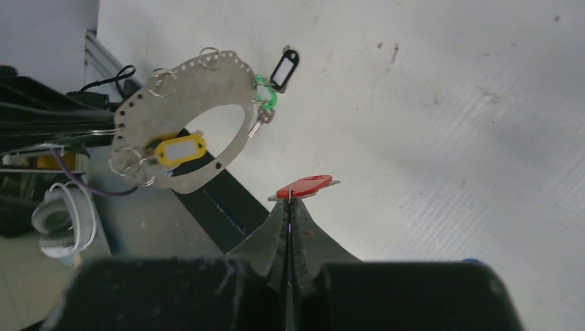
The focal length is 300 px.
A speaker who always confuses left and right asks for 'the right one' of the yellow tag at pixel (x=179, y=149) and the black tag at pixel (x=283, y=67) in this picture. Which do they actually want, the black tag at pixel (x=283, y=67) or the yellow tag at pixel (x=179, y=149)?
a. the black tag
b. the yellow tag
b
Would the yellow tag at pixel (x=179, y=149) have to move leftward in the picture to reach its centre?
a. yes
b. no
b
